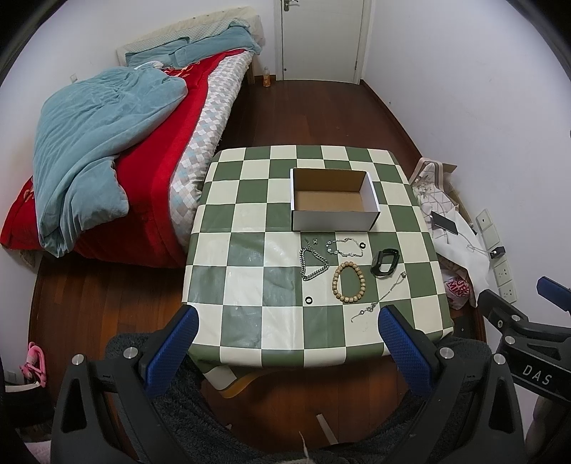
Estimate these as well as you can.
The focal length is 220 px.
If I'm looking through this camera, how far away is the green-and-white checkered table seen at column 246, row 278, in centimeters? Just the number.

40.8

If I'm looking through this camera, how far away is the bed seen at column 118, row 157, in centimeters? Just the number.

51.7

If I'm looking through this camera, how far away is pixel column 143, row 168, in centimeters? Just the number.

49.7

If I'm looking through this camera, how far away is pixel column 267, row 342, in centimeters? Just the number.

35.0

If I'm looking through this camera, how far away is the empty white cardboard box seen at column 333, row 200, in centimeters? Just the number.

49.8

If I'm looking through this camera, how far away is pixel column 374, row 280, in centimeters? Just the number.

40.4

